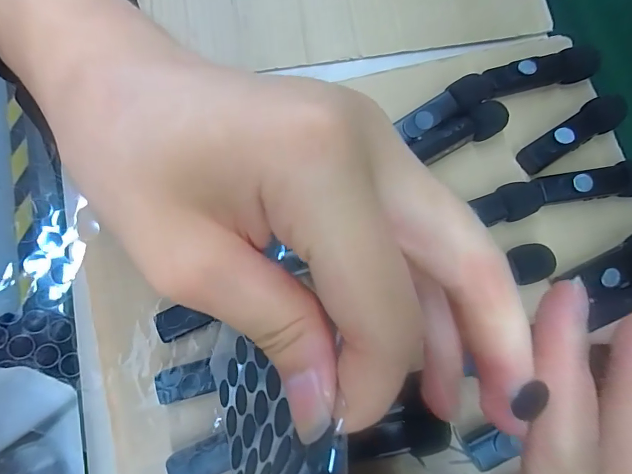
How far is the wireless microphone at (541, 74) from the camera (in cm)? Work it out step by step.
Opposite edges: (488, 84), (600, 57)
True size parallel to the image plane ≈ 6.6 cm
Apparent size = √((600 - 488)² + (84 - 57)²) = 115 px
Focal length ≈ 410 px
Distance from the camera = focal length × true size / apparent size = 410 × 6.6 / 115 = 23.5 cm
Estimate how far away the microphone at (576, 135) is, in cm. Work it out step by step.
Opposite edges: (517, 162), (625, 101)
True size parallel to the image plane ≈ 6.8 cm
Apparent size = √((625 - 517)² + (162 - 101)²) = 124 px
Distance from the camera = focal length × true size / apparent size = 410 × 6.8 / 124 = 22.5 cm
